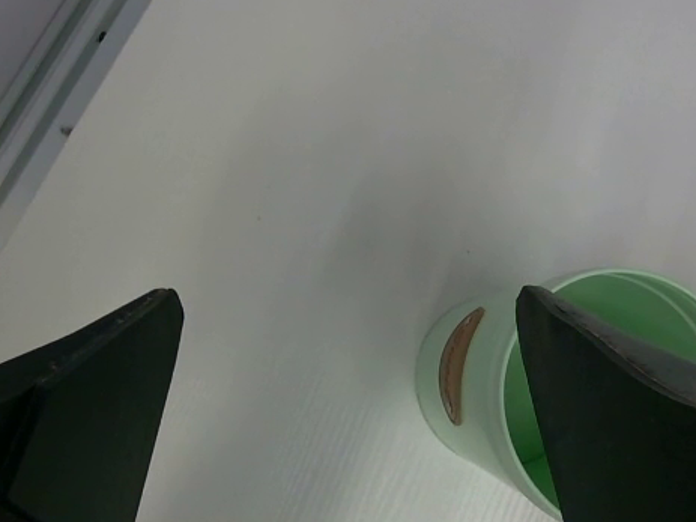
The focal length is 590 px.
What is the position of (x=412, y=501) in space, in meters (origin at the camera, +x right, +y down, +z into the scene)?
(0.039, 0.145, 0.362)

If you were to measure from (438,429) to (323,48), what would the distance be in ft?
0.849

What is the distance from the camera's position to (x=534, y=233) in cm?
39.2

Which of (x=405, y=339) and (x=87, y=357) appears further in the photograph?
(x=405, y=339)

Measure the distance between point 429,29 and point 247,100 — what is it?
0.138 metres

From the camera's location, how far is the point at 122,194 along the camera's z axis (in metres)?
0.373

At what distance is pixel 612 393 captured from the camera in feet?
0.316

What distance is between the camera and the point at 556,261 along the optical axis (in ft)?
1.284

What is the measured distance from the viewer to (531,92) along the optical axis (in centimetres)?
40.7

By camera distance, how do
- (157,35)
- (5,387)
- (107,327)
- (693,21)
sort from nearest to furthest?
(5,387)
(107,327)
(157,35)
(693,21)

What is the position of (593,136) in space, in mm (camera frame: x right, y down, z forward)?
(171, -87, 406)

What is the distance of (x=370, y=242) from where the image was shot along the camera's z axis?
0.382 m

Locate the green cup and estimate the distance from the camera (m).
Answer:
(478, 393), 0.251 m

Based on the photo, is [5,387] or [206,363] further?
[206,363]

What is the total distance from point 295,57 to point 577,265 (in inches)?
9.32

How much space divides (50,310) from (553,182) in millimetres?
336

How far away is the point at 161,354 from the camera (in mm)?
138

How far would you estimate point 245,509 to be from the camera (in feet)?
1.159
